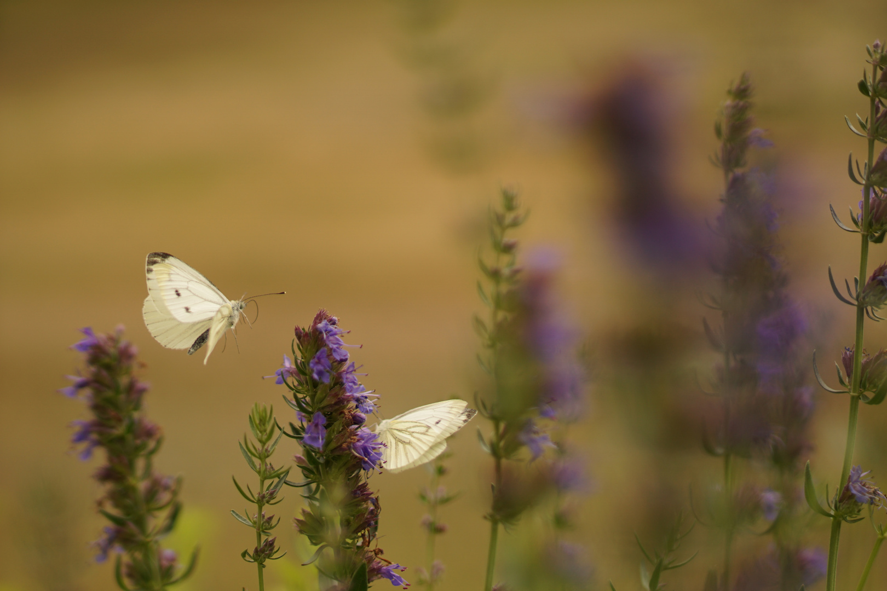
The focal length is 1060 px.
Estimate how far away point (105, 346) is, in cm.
30.3
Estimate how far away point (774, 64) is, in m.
0.336
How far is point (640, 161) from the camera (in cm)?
26.7
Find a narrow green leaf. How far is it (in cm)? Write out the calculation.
Location: (812, 493)
Edge pixels: (804, 469), (824, 516)
Size in the image = sqrt((824 - 804)^2 + (516 - 469)^2) = 51 px
True size ≈ 1.4 cm
Depth = focal length * true size / size in the image = 1060 * 1.4 / 51 = 29.1 cm
